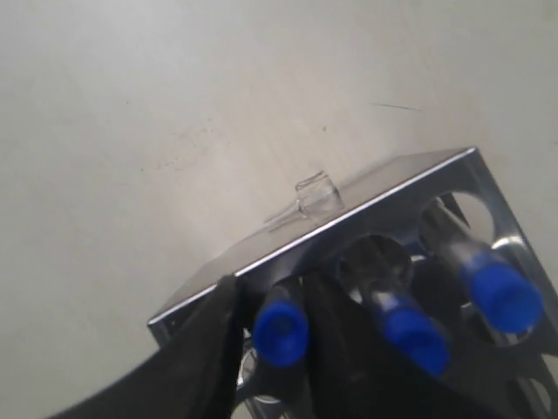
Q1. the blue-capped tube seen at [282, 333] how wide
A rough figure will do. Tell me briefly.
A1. About 13 mm, judging by the image.

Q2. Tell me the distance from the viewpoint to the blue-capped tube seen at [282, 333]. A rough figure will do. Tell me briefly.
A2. About 97 mm from the camera.

